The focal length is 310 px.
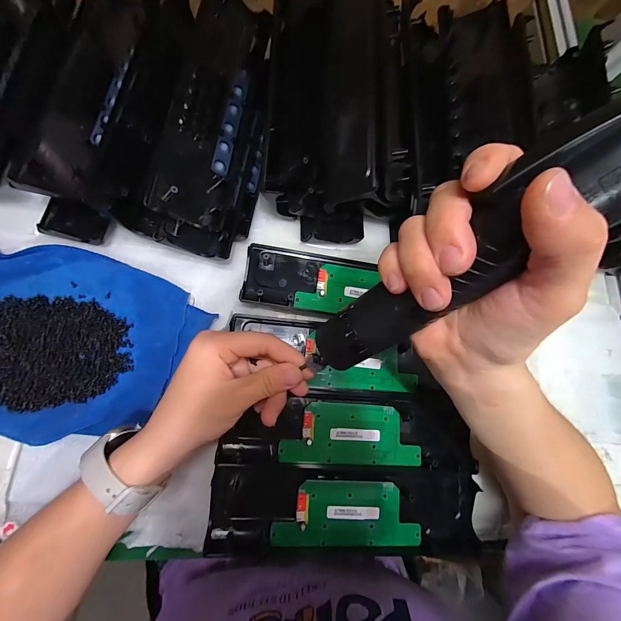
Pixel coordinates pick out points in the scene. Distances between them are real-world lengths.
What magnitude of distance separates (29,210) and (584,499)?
550mm

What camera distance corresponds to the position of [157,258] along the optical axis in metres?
0.31

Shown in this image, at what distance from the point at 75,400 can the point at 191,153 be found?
9.84 inches

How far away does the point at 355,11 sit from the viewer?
296 mm

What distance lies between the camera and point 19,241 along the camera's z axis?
30.0 cm

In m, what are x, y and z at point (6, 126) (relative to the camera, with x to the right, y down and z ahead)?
(-0.270, -0.163, 0.273)

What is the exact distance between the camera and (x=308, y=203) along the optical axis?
1.111 feet

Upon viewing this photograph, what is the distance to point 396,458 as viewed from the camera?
0.29 meters

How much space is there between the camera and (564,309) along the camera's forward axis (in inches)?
4.91

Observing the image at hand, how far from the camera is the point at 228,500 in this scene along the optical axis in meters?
0.27

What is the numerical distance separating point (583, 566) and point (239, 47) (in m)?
0.53

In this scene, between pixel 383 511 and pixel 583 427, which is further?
pixel 583 427

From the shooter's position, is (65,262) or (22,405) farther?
(65,262)

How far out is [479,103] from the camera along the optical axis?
0.31 meters

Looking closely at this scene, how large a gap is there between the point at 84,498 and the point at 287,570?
0.17 m

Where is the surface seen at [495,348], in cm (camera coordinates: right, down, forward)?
(8.9, 1.9, 14.8)

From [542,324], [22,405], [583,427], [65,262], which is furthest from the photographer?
[583,427]

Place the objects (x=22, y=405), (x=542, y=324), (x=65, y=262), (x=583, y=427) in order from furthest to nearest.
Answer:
1. (x=583, y=427)
2. (x=65, y=262)
3. (x=22, y=405)
4. (x=542, y=324)

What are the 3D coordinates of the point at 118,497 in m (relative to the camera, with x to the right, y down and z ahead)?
(-0.127, 0.124, 0.203)

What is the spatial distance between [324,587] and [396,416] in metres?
0.15

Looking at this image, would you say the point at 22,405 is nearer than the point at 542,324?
No

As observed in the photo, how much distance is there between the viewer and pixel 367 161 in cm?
27.7

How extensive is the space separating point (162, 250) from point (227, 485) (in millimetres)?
236
